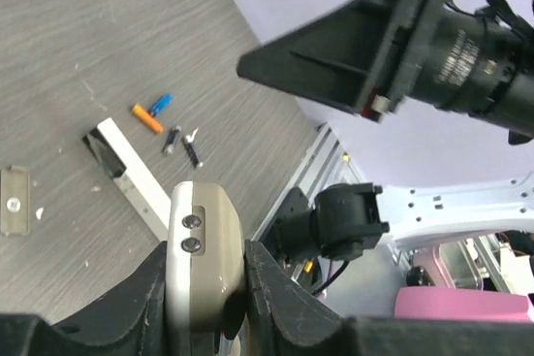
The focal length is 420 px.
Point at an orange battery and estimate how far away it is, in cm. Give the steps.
Position in the image: (138, 110)
Endpoints: (133, 106), (162, 131)
Span in the image = sqrt((162 - 133)^2 + (131 - 106)^2) = 38 px
Physical span ≈ 4.3 cm
Distance from the camera = focal length * physical span / span in the image = 420 * 4.3 / 38 = 47.5 cm
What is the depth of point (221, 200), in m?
0.122
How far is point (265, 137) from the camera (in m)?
0.654
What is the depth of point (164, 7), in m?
0.578
